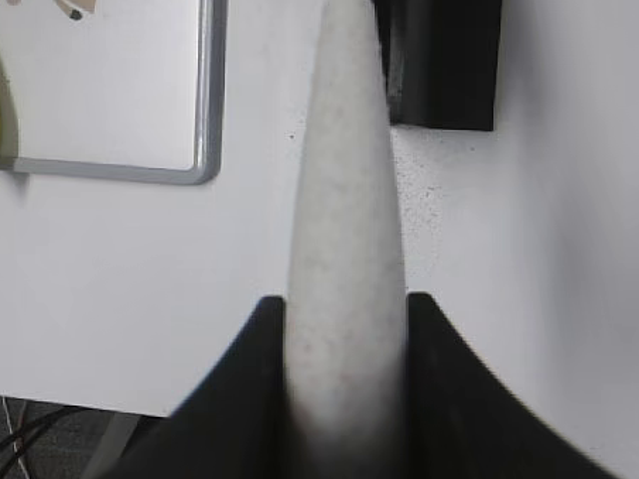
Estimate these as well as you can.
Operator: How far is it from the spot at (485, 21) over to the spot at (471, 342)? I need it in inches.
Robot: 6.1 inches
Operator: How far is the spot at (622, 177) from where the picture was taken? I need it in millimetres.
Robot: 314 millimetres
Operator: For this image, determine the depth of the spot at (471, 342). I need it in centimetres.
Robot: 34.3 centimetres
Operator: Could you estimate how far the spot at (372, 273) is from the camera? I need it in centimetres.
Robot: 9.8 centimetres
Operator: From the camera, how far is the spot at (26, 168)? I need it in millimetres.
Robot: 374 millimetres
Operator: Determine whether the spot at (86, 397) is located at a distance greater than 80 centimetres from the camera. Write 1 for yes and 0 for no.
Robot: 0
